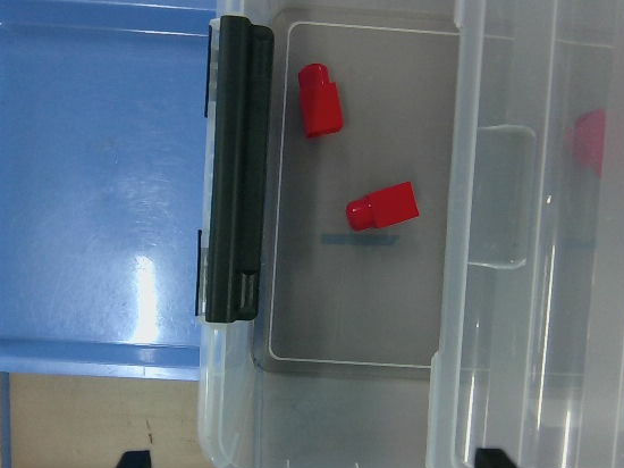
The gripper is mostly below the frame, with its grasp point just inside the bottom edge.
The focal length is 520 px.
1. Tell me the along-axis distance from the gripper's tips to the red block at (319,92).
Approximately 0.301 m.
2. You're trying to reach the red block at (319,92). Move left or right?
Right for the red block at (319,92).
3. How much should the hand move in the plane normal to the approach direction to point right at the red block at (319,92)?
You'd move 0.025 m right and 0.173 m up.
